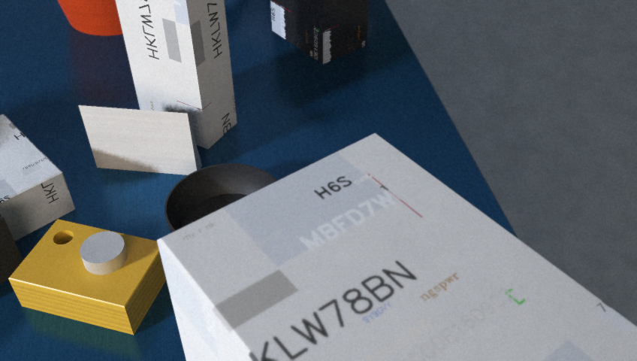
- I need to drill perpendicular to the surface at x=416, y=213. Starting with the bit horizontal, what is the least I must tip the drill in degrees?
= 90
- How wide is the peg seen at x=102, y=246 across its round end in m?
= 0.022
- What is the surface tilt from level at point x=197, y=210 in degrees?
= 0
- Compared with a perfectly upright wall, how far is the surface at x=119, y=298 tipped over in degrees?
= 90
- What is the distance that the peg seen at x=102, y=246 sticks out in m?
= 0.009
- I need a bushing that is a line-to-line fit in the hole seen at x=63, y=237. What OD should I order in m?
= 0.011
